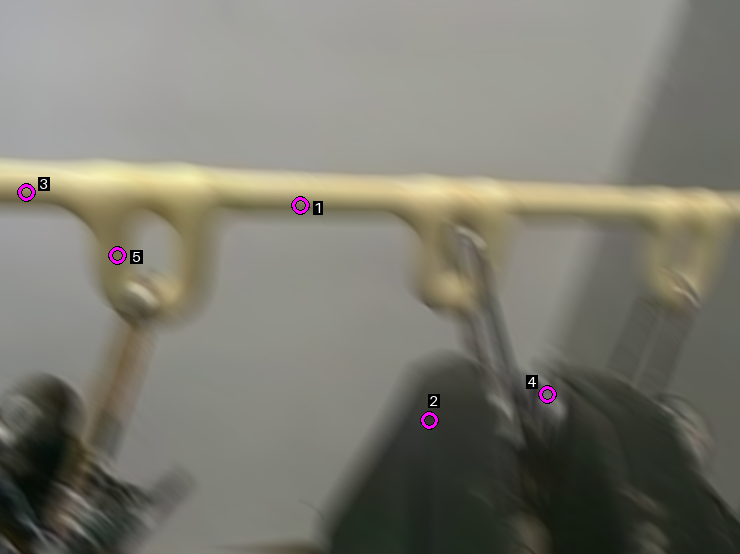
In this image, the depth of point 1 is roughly 5 in.
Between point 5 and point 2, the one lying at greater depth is point 5.
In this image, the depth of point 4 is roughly 4 in.
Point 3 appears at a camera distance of 4 in.
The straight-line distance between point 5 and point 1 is 1 in.
